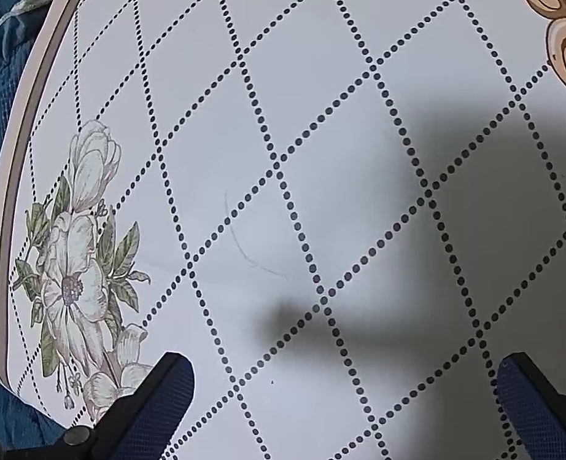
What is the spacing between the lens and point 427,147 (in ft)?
0.508

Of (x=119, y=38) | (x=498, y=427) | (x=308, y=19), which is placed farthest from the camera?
(x=119, y=38)

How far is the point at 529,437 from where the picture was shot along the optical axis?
7.5cm

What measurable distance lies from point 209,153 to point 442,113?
0.114 metres

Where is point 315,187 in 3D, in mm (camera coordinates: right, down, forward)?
(15, -19, 169)

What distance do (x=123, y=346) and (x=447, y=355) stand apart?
0.174 meters

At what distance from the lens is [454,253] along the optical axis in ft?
0.490

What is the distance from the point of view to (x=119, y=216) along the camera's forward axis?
0.203 m

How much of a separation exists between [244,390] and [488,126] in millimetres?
172

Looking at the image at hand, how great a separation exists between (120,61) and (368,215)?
0.610ft

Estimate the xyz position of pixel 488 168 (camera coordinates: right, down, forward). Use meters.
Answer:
(0.089, -0.028, 0.146)

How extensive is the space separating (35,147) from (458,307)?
0.966ft

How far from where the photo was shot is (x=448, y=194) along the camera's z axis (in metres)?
0.151

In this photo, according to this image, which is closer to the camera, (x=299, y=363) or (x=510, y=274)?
(x=510, y=274)

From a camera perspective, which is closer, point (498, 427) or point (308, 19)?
point (498, 427)

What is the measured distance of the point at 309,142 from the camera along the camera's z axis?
17.1cm

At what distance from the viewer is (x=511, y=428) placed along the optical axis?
0.135 m

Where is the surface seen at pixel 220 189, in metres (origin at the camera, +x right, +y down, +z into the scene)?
(-0.031, -0.020, 0.183)

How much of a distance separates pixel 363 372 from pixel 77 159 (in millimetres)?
212

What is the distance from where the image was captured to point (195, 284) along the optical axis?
0.185 m

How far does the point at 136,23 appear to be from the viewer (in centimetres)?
21.2

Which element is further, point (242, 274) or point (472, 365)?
point (242, 274)

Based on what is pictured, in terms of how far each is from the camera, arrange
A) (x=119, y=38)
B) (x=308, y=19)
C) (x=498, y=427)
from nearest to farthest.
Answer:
(x=498, y=427)
(x=308, y=19)
(x=119, y=38)
